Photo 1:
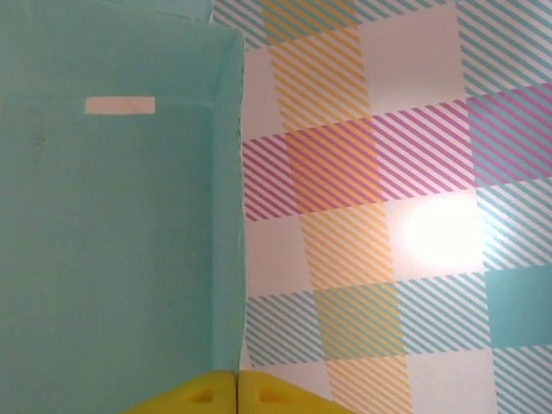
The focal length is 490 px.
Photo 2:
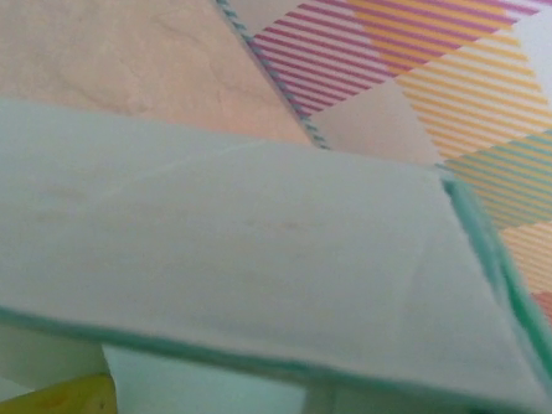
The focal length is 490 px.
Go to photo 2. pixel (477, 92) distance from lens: 380 millimetres
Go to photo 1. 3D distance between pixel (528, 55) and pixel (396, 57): 114 millimetres
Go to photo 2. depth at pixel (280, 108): 411 millimetres
